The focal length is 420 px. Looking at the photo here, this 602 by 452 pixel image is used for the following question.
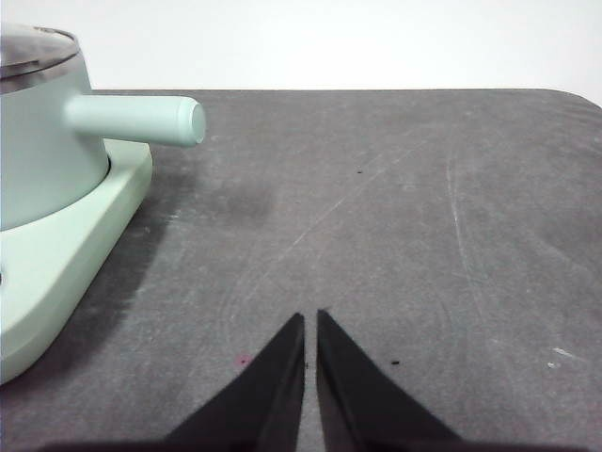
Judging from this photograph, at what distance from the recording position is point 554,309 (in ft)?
0.945

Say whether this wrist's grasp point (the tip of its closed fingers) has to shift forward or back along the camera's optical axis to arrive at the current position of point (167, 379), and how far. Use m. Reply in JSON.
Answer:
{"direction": "forward", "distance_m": 0.117}

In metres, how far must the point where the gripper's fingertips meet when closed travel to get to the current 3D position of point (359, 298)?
0.177

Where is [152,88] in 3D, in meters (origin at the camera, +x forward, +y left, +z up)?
(0.695, 0.254, 0.223)

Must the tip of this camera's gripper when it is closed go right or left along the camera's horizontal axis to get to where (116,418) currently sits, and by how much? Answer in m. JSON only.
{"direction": "left", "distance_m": 0.100}

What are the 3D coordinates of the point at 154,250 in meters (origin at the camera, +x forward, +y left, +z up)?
(0.337, 0.122, -0.021)

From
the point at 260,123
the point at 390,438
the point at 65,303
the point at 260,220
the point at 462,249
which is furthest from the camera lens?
the point at 260,123

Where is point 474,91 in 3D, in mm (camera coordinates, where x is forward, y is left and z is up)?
(688, -268, 214)

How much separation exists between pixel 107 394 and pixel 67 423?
22mm

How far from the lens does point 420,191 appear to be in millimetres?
420

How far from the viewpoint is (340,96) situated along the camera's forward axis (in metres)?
0.665

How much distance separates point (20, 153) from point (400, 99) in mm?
530

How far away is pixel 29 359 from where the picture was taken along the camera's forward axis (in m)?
0.218

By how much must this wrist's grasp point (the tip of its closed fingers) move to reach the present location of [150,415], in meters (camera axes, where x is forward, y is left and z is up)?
(0.099, 0.083, -0.070)

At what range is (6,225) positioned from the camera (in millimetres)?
263

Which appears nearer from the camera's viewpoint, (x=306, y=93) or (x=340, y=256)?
(x=340, y=256)

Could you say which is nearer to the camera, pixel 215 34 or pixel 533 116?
pixel 533 116

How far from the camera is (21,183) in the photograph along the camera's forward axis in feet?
0.850

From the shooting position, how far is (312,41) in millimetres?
657

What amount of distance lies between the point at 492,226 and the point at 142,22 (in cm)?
58.2

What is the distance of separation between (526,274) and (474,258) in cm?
3.7

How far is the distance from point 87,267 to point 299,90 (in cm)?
50.3

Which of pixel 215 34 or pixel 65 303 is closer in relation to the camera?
pixel 65 303

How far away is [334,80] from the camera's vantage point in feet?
2.257

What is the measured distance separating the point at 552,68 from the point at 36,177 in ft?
2.365

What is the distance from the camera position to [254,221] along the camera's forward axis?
0.373 metres

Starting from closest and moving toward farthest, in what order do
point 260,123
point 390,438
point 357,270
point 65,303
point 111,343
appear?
point 390,438 < point 65,303 < point 111,343 < point 357,270 < point 260,123
